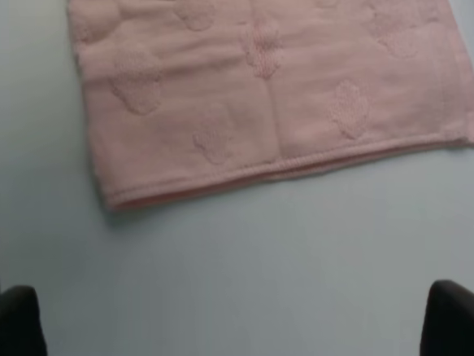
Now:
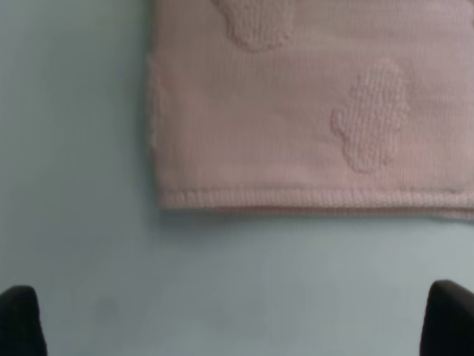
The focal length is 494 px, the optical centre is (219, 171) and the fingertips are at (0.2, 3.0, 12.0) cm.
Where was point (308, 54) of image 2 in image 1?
[173, 108]
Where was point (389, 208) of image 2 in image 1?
[237, 180]
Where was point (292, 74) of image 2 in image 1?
[167, 120]
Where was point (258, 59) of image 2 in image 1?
[146, 117]
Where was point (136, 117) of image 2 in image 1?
[85, 163]
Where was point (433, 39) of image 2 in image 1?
[236, 87]
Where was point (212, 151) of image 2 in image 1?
[130, 169]
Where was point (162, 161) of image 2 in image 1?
[102, 182]
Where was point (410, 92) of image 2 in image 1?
[231, 117]
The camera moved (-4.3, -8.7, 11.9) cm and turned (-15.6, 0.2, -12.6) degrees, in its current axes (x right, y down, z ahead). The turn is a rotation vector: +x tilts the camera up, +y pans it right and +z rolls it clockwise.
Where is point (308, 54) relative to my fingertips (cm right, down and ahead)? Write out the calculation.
In image 1: (173, 108)
Lens distortion: small
Without the rotation = (173, 108) rotated by (15.6, -0.2, 12.6) degrees = (199, -46)
Shift in x = 199 - 308 = -109 px
Pixels from centre = 199 - 219 = -20 px
Depth = (focal length · move right - pixels from centre · move ahead) / shift = (494 · (-4.3) - (-20) · 11.9) / (-109) = (-2124.2 - (-238)) / (-109) = -1886.2 / (-109) = 17.3 cm
Right of the camera = (x - centre x) · depth / focal length = (308 - 219) · 17.3 / 494 = 3.1 cm
Down from the camera = (y - centre y) · depth / focal length = (54 - 171) · 17.3 / 494 = -4.1 cm
Offset = (right, down, depth) - fingertips = (3.1, -4.1, 17.3) - (0.2, 3.0, 12.0) = (2.9, -7.1, 5.3) cm
Would closing now pinch that exact spot? no
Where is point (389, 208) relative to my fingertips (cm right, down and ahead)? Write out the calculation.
In image 1: (237, 180)
Lens distortion: small
Without the rotation = (237, 180) rotated by (15.6, -0.2, 12.6) degrees = (248, 48)
Shift in y = 48 - 208 = -160 px
Pixels from centre = 48 - 171 = -123 px
Depth = (focal length · move down - pixels from centre · move ahead) / shift = (494 · (-8.7) - (-123) · 11.9) / (-160) = (-4297.8 - (-1463.7)) / (-160) = -2834.1 / (-160) = 17.7 cm
Right of the camera = (x - centre x) · depth / focal length = (389 - 219) · 17.7 / 494 = 6.1 cm
Down from the camera = (y - centre y) · depth / focal length = (208 - 171) · 17.7 / 494 = 1.3 cm
Offset = (right, down, depth) - fingertips = (6.1, 1.3, 17.7) - (0.2, 3.0, 12.0) = (5.9, -1.7, 5.7) cm
Would closing now pinch that exact spot? no
